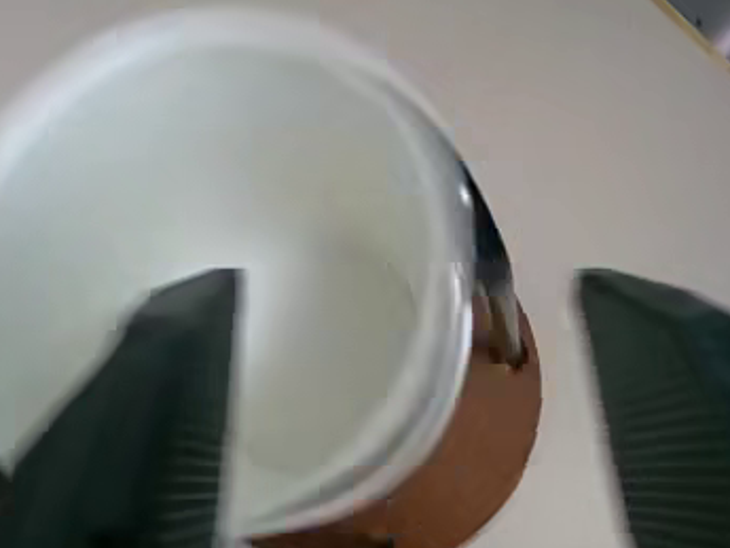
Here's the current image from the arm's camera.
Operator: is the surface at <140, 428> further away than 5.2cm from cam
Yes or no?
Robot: Yes
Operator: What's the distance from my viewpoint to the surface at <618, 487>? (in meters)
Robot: ~0.098m
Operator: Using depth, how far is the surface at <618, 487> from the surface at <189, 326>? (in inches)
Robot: ~2.1in
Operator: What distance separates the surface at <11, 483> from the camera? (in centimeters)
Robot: ~6.8cm
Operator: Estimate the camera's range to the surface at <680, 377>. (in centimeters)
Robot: ~7.8cm
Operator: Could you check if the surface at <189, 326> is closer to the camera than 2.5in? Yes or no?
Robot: No
